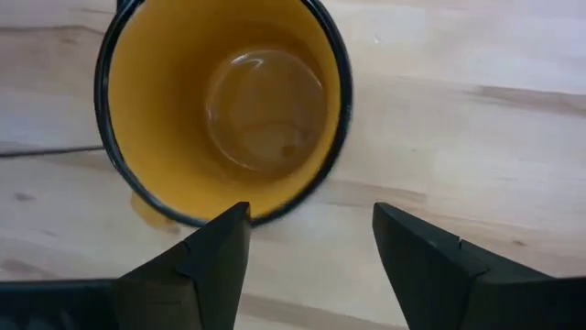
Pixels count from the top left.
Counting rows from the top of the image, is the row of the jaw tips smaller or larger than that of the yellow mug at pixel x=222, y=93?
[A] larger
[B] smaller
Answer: A
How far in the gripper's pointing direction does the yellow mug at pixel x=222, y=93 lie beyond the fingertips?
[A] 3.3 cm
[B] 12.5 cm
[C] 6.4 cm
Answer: B
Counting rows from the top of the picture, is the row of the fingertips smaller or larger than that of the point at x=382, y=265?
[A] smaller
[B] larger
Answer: A
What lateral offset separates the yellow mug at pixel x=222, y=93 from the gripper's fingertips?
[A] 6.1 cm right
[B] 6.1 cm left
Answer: B
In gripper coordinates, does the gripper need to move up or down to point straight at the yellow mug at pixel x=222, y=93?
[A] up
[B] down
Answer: A
